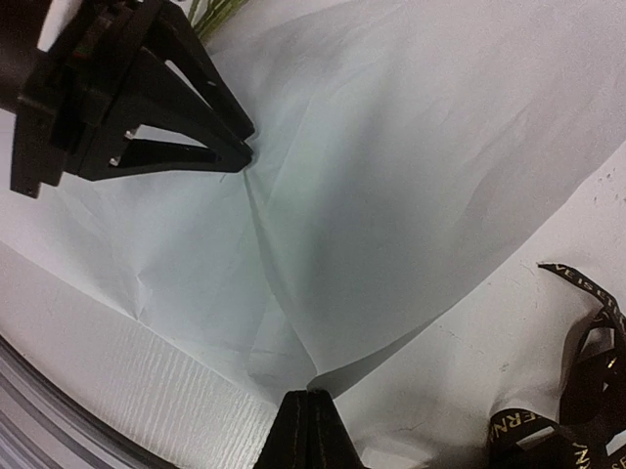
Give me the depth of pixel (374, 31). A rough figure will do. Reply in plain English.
The distance between the lens and pixel (374, 31) is 215 mm.
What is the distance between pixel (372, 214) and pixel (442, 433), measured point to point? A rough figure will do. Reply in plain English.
Straight-line distance, pixel (372, 214) to pixel (442, 433): 137 mm.
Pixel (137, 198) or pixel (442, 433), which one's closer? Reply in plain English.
Looking at pixel (442, 433) and pixel (137, 198), what sits nearer the lens is pixel (442, 433).
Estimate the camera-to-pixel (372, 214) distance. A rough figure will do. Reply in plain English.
From the viewpoint of this photo, pixel (372, 214) is 191 mm away.
